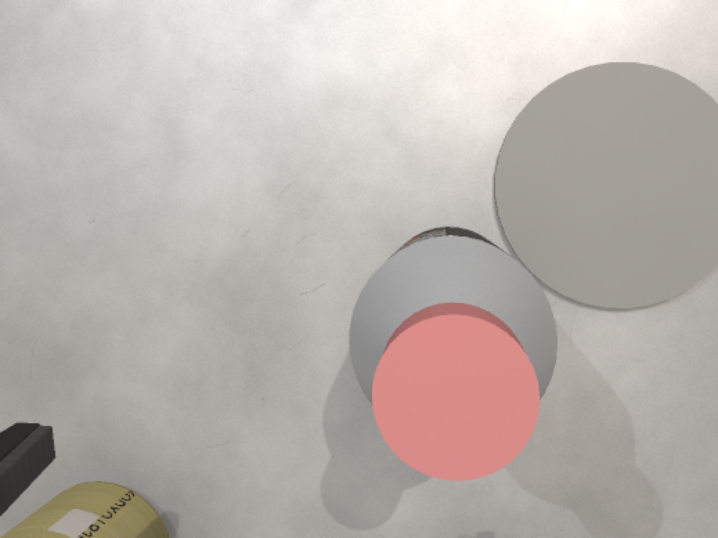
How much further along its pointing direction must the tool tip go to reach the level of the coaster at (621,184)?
15.2 cm.

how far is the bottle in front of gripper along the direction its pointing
1.5 cm.

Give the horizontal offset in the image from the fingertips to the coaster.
Right by 8.6 cm.

